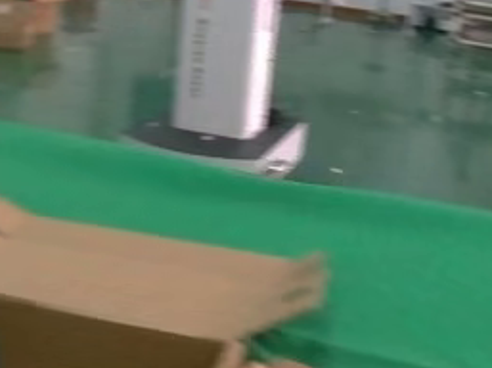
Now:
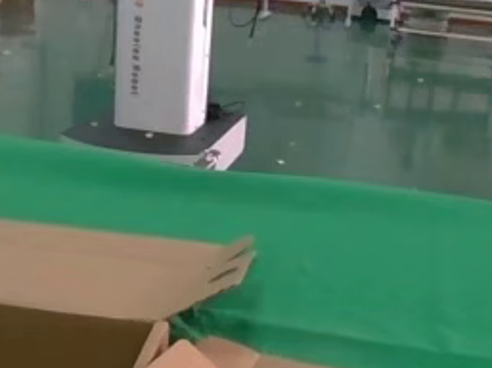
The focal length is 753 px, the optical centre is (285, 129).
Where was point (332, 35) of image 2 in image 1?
[391, 44]
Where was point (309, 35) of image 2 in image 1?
[368, 43]
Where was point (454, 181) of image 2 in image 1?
out of view
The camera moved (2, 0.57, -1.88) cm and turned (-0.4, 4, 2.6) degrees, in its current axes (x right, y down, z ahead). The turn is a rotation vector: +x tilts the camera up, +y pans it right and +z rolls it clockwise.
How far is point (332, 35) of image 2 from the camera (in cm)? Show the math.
In image 1: (391, 44)
Lens distortion: small
With the camera's turn undone = (391, 44) rotated by (0.4, -4, -2.6) degrees = (334, 36)
Disparity in x = 334 − 332 = 2 px, too small to triangulate
Depth by eye ≈ 601.1 cm
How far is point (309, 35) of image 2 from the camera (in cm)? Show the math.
In image 1: (368, 43)
Lens distortion: small
With the camera's turn undone = (368, 43) rotated by (0.4, -4, -2.6) degrees = (311, 36)
Disparity in x = 311 − 309 = 2 px, too small to triangulate
Depth by eye ≈ 596.0 cm
